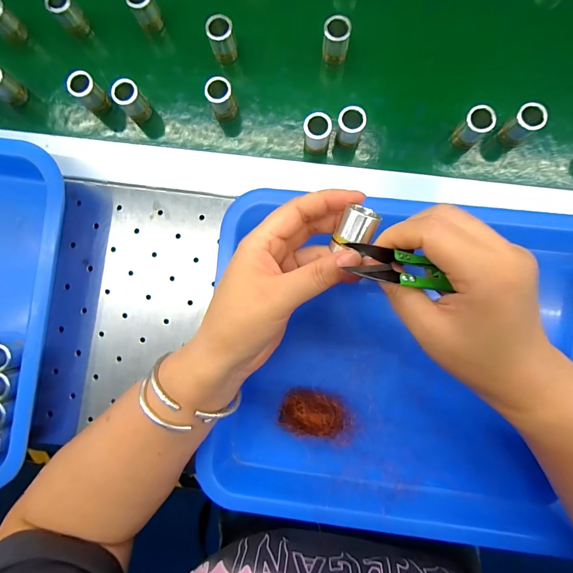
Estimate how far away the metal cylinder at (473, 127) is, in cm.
28.5
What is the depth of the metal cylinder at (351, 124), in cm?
28.7
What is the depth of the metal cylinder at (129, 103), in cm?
29.6
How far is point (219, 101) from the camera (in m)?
0.28
